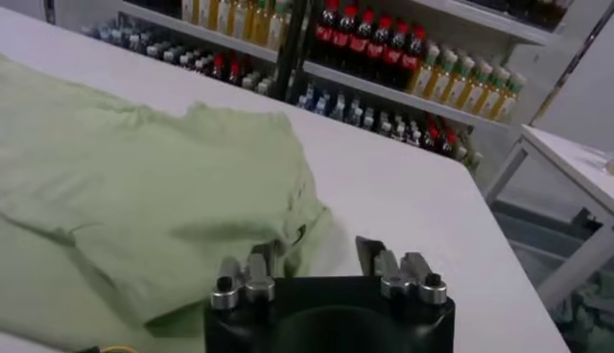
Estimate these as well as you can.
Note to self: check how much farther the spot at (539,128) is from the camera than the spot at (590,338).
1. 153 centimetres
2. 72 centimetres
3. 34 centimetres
2
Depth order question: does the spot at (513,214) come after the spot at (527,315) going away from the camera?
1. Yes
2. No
1
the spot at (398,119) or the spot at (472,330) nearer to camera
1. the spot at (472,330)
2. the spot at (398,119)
1
